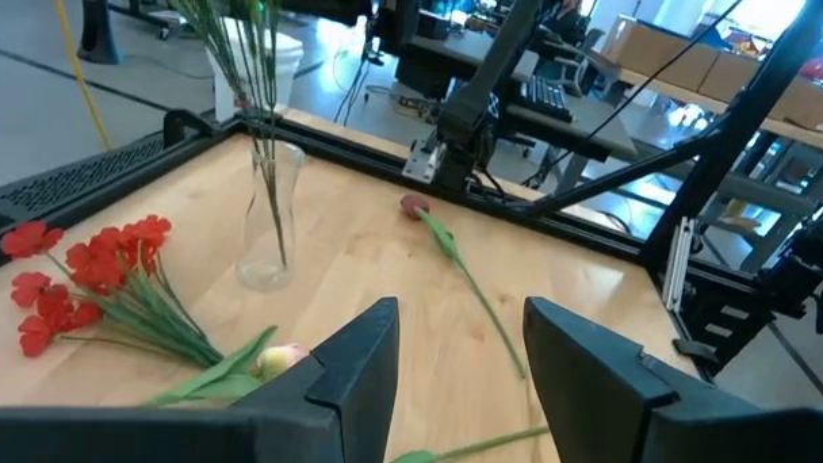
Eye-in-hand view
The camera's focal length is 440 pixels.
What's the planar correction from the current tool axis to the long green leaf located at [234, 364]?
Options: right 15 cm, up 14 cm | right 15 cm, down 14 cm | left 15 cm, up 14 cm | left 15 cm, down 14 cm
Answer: left 15 cm, down 14 cm
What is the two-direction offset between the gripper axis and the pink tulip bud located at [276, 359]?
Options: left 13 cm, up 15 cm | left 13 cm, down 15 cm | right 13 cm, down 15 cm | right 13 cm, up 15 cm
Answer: left 13 cm, down 15 cm
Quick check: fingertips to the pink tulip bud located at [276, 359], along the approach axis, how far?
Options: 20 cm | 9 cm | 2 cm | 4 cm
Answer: 20 cm
